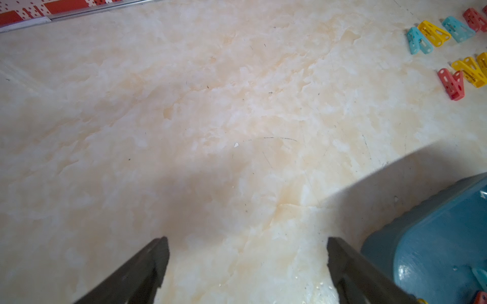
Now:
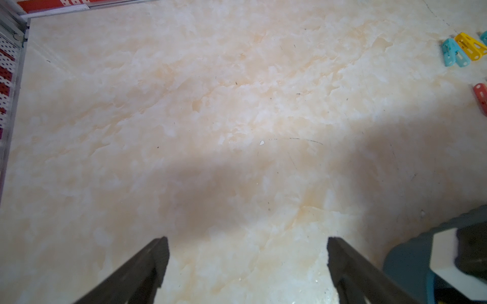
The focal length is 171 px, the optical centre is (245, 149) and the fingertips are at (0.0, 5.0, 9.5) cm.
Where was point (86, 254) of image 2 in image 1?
[57, 278]
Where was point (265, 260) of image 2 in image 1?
[244, 263]
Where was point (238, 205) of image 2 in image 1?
[215, 210]
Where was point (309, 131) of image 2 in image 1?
[282, 129]
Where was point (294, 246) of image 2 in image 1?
[273, 245]
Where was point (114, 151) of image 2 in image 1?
[83, 167]
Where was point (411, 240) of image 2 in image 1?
[385, 227]
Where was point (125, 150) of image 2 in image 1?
[95, 165]
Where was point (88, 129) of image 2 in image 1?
[55, 147]
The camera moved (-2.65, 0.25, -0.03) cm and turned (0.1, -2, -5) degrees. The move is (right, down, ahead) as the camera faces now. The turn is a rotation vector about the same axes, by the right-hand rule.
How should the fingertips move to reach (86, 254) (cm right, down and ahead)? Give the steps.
Match in image 1: (57, 278)
Lens distortion: small
Corrected for the turn = (57, 278) rotated by (-0.1, 2, 5) degrees = (60, 258)
Disparity in x = 60 − 86 = -26 px
Pixels from centre = 60 − 245 = -185 px
Depth = (focal length × move right − pixels from centre × move ahead) / disparity = (171 × (-2.65) − (-185) × (-0.03)) / (-26) = (-453.15 − 5.55) / (-26) = -458.7 / (-26) = 17.6 cm
Right of the camera ≈ -16.5 cm
Down from the camera ≈ 10.1 cm
From the fingertips = (right, down, depth) − fingertips = (-16.5, 10.1, 17.6) − (0.0, 5.0, 9.5) = (-16.5, 5.1, 8.1) cm
Would the fingertips close on that exact spot? no
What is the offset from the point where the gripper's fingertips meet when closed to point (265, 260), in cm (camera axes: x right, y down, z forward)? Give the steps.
Match in image 1: (244, 263)
Lens distortion: small
Corrected for the turn = (244, 263) rotated by (-0.1, 2, 5) degrees = (240, 263)
Disparity in x = 240 − 265 = -25 px
Pixels from centre = 240 − 245 = -5 px
Depth = (focal length × move right − pixels from centre × move ahead) / disparity = (171 × (-2.65) − (-5) × (-0.03)) / (-25) = (-453.15 − 0.15) / (-25) = -453.3 / (-25) = 18.1 cm
Right of the camera ≈ 2.1 cm
Down from the camera ≈ 11.0 cm
From the fingertips = (right, down, depth) − fingertips = (2.1, 11.0, 18.1) − (0.0, 5.0, 9.5) = (2.1, 6.0, 8.6) cm
Would the fingertips close on that exact spot? no
